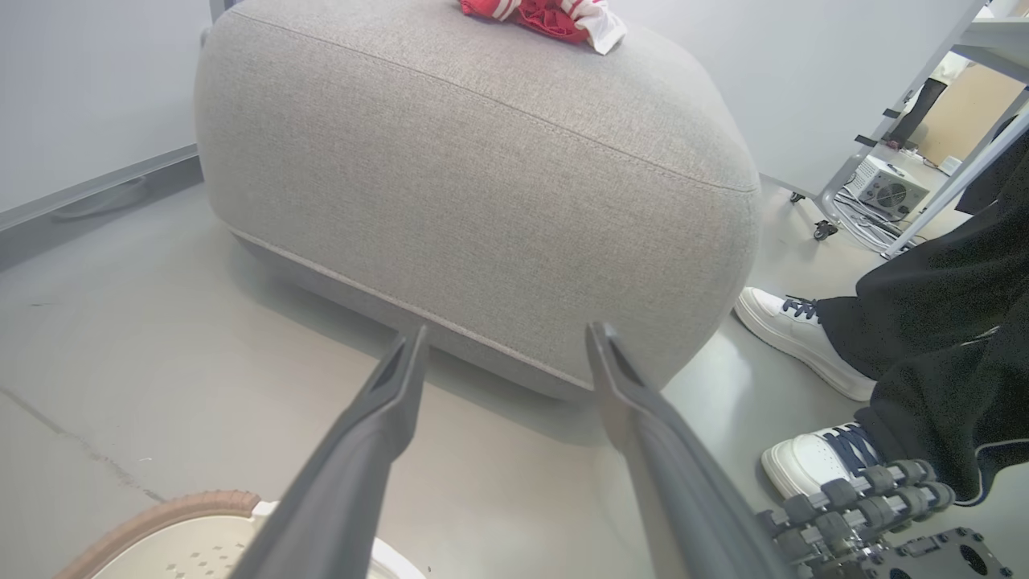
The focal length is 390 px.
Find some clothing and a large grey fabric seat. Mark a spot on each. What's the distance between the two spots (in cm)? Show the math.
Clothing: pixel (930, 330), depth ≈ 50.7 cm
Large grey fabric seat: pixel (487, 179), depth ≈ 29.4 cm
Gap in the image plane ≈ 61.5 cm
Depth gap = 50.7 - 29.4 = 21.3 cm
Straight-line distance = sqrt(gap in the image plane^2 + depth gap^2) = sqrt(61.5^2 + 21.3^2) = 65.1 cm
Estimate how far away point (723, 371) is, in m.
0.622
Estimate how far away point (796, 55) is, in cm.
104.6
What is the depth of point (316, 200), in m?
0.352
